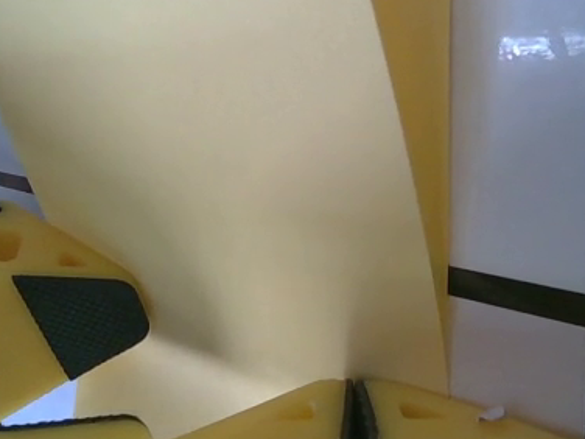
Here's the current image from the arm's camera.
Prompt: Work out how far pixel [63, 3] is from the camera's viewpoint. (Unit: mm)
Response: 101 mm.

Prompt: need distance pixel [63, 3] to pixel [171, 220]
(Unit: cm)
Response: 4.0 cm.

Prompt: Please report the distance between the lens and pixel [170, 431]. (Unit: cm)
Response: 14.1 cm.

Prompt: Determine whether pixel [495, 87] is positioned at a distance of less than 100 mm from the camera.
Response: Yep.

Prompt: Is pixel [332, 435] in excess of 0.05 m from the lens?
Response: Yep.

